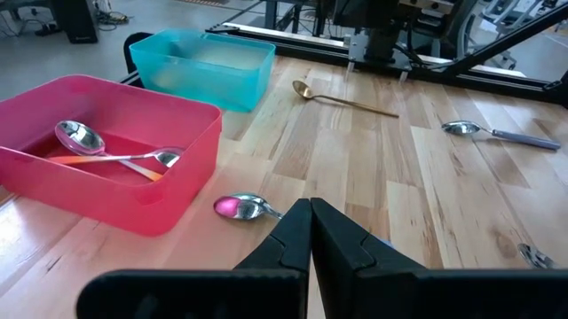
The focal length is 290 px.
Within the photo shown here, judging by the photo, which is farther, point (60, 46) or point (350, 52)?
point (60, 46)

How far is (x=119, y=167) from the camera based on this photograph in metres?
0.292

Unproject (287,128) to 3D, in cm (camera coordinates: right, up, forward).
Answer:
(0.2, 4.6, 39.2)

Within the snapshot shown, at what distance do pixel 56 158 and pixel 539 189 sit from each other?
54.1 centimetres

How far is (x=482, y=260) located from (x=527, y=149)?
261mm

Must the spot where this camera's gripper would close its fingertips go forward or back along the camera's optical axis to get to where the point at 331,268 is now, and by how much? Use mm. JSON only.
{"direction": "back", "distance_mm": 34}

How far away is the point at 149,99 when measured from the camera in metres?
0.301

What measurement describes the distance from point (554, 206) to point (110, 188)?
44.5 cm

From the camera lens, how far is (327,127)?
40.7 cm

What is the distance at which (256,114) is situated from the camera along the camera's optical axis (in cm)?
41.4

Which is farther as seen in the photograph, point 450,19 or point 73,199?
point 450,19

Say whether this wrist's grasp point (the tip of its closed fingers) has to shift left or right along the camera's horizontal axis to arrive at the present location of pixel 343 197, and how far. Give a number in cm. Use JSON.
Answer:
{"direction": "right", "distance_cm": 4.9}

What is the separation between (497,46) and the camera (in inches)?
20.90

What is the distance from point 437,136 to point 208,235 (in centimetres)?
34.8

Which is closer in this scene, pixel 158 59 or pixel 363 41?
pixel 158 59

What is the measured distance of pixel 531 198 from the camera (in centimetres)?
33.0

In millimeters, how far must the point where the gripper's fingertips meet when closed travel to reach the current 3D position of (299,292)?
75

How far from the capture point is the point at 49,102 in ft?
0.959

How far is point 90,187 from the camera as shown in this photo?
0.206 meters

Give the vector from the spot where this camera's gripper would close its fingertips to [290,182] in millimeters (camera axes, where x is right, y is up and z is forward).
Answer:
(-5, -3, 199)

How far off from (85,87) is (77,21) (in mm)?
3297

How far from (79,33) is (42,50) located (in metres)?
0.383

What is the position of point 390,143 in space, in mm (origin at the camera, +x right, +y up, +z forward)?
(142, 26, 390)

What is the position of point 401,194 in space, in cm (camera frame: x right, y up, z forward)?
(12.6, -3.5, 31.2)

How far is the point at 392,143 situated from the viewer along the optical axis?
390mm

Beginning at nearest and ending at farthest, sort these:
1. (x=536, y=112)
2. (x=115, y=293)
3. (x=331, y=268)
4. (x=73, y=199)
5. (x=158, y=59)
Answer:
(x=115, y=293) < (x=331, y=268) < (x=73, y=199) < (x=158, y=59) < (x=536, y=112)

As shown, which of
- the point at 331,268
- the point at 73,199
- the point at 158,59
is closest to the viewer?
the point at 331,268
